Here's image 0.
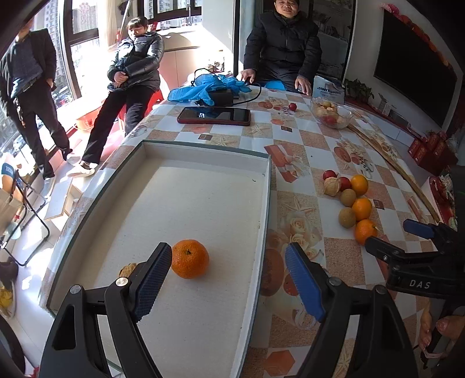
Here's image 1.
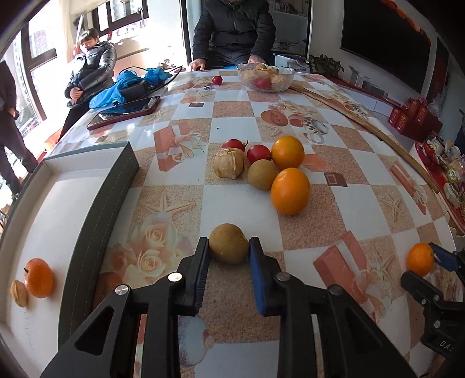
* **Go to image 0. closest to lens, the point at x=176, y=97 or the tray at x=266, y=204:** the tray at x=266, y=204
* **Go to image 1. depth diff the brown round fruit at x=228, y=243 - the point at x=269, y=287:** 3.5 centimetres
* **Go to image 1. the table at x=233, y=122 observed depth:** 23.2 centimetres
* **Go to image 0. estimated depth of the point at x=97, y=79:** 112.3 centimetres
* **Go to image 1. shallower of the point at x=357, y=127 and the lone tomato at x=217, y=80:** the point at x=357, y=127
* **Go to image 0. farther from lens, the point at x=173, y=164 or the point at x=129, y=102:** the point at x=129, y=102
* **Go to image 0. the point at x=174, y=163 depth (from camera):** 27.0 centimetres
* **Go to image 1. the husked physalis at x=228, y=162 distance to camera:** 15.0 centimetres
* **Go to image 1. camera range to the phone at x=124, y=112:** 27.4 centimetres
